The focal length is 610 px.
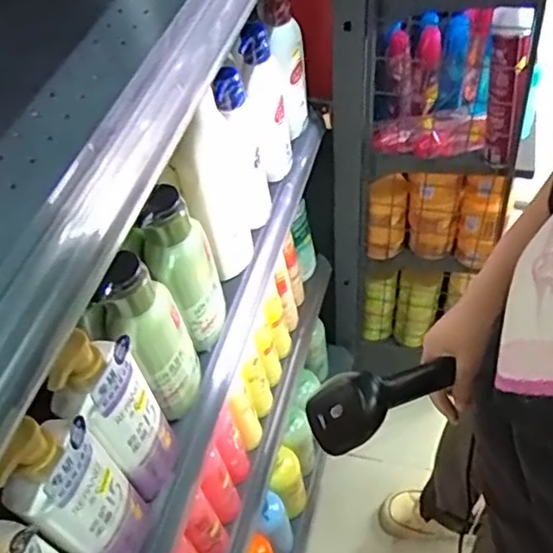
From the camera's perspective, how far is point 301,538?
119.8cm

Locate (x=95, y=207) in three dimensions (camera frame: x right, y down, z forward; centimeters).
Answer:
(-11.5, -4.3, 39.2)

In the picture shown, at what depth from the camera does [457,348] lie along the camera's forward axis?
544mm

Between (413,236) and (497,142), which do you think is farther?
(413,236)

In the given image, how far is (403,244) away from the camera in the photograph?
1206 mm

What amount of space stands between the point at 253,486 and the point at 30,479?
590mm

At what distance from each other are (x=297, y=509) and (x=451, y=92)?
2.667ft

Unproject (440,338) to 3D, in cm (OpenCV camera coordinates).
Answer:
(15.3, 5.8, 56.2)

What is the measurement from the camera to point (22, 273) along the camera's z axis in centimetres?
34.0

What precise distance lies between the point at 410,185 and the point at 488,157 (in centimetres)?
13.9

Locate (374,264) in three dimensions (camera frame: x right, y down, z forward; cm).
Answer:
(20.1, -2.3, 124.4)

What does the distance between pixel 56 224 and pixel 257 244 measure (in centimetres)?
46.0

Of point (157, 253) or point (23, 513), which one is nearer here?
point (23, 513)

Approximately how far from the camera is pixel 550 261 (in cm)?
33.5

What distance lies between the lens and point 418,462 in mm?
1291

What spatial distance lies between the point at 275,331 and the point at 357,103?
0.39 meters

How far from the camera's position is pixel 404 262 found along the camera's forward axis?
1.25 metres

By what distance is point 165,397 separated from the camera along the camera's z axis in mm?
597

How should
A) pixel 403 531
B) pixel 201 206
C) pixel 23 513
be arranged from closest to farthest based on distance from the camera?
pixel 23 513
pixel 201 206
pixel 403 531

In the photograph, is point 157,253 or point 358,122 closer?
point 157,253

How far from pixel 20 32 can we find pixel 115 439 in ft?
1.66

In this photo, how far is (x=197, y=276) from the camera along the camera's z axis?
2.045ft

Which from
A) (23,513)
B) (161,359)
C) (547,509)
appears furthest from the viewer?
(161,359)
